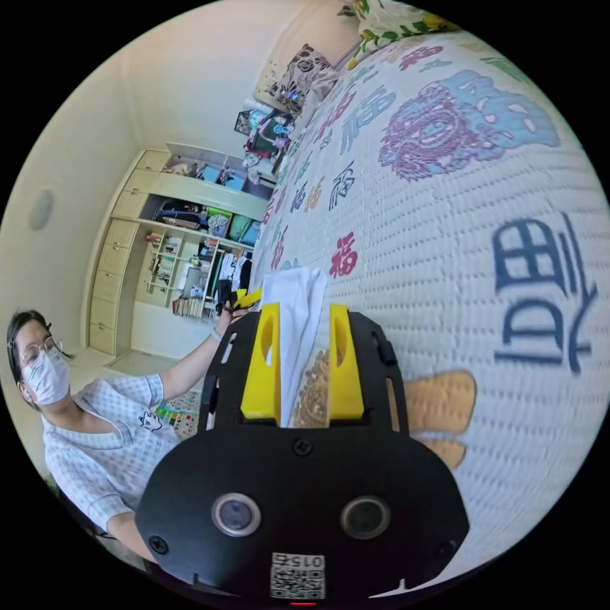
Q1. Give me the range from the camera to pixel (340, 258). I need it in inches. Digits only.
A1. 7.0

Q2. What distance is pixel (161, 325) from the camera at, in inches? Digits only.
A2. 92.4

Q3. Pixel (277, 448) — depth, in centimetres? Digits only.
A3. 4.4

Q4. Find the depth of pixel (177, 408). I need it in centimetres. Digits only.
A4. 146.1

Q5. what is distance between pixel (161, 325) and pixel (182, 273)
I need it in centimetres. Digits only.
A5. 91.3

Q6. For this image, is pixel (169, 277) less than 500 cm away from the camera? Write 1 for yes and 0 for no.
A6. 1

